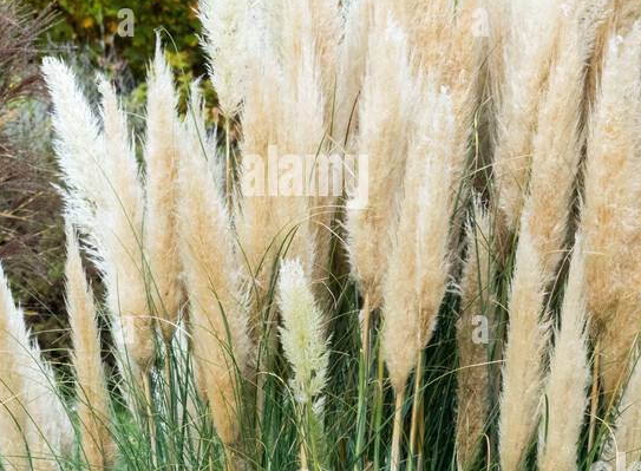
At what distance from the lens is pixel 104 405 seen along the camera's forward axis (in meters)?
3.29

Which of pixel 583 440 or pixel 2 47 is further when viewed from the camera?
pixel 2 47

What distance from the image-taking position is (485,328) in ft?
10.3

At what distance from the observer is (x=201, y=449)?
3.32 meters

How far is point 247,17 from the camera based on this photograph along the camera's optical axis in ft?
10.9

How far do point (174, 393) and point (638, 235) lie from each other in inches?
41.8

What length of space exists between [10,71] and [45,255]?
1149mm

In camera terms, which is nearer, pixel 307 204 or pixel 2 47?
pixel 307 204

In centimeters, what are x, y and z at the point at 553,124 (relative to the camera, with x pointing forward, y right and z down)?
(296, 43, -21)

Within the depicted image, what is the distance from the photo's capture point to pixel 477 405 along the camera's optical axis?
309cm

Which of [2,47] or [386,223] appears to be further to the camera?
[2,47]

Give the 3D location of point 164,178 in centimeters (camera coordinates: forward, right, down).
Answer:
(314, -31, -11)

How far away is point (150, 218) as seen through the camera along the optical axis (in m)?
3.17

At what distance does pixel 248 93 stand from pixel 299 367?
552 mm

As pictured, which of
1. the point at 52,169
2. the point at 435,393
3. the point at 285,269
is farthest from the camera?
the point at 52,169

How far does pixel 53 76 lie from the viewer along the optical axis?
10.9 ft

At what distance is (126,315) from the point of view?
3.24 metres

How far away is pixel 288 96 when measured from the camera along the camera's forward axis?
3.04m

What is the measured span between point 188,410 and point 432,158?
2.82 ft

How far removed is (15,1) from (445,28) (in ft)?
17.0

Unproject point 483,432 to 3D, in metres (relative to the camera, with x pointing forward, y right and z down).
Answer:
(3.09, 0.32, 0.38)

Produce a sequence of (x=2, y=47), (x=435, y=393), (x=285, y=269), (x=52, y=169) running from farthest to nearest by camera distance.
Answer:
(x=52, y=169), (x=2, y=47), (x=435, y=393), (x=285, y=269)

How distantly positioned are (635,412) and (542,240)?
0.36 metres
